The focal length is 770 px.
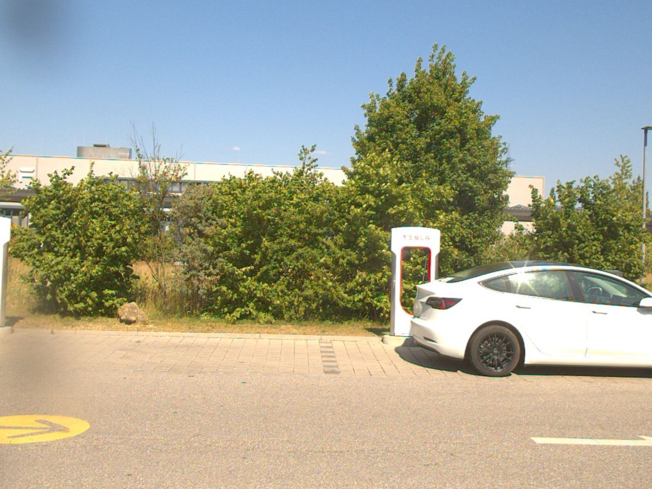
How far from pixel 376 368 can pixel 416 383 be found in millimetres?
1332

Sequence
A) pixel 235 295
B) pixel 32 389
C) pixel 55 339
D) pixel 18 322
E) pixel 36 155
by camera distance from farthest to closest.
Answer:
1. pixel 36 155
2. pixel 235 295
3. pixel 18 322
4. pixel 55 339
5. pixel 32 389

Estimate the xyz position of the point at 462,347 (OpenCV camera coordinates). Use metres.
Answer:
(1.79, 1.28, 10.15)

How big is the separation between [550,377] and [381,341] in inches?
129

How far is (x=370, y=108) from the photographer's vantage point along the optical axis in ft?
61.4

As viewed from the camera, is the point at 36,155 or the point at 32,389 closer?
the point at 32,389

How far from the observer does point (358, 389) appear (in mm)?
8522

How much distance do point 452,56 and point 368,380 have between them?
11017 millimetres

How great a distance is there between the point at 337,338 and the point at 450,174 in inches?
229

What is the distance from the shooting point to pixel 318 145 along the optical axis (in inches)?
1364

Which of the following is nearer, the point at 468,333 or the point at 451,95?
the point at 468,333

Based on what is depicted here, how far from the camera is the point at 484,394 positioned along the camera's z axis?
8510 millimetres

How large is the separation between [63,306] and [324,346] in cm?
560

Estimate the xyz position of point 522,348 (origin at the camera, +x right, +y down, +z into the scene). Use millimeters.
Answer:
(2554, 1291, 10105)

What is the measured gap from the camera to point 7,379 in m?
8.73

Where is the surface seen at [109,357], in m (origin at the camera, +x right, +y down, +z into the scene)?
(-2.96, 1.46, 10.51)

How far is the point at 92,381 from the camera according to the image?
863 centimetres

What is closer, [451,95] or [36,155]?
[451,95]

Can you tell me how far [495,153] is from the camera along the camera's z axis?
1743 centimetres

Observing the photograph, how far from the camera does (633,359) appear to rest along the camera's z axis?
1025cm

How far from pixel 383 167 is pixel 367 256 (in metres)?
1.69

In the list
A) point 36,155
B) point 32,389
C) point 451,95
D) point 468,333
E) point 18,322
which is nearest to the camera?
point 32,389

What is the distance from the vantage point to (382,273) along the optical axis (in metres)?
14.6
